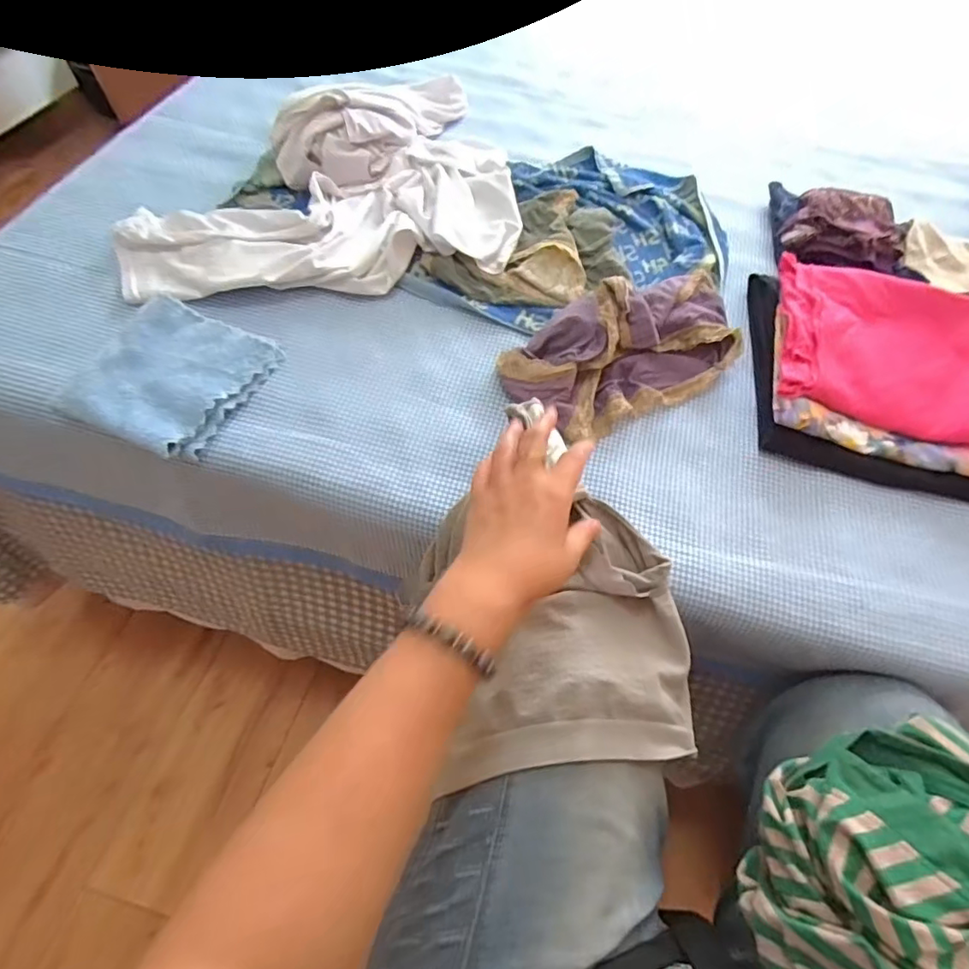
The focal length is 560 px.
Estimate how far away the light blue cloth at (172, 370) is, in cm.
50.7
